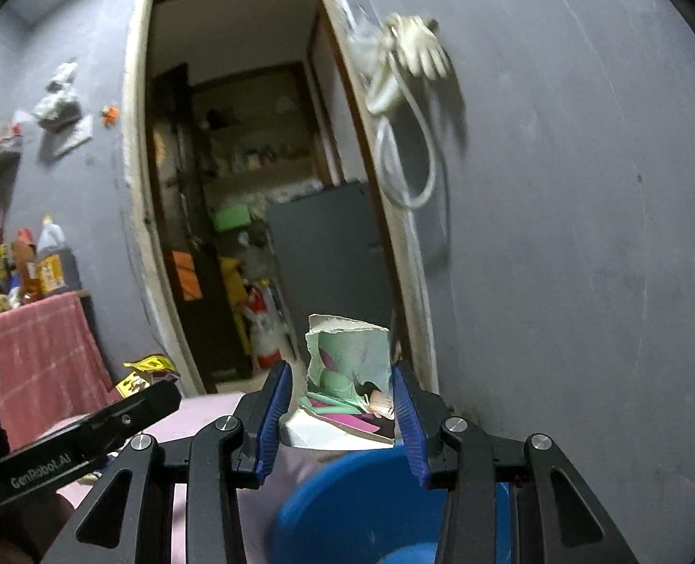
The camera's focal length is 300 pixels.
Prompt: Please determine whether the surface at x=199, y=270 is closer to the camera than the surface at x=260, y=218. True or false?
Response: True

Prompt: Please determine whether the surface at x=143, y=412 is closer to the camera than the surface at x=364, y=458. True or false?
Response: True

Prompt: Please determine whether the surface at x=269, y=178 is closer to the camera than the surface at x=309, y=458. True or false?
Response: False

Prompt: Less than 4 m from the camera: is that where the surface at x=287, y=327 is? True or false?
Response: True

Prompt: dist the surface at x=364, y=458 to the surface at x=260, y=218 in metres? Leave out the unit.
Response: 1.71

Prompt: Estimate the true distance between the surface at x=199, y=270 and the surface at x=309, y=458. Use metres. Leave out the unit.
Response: 1.34

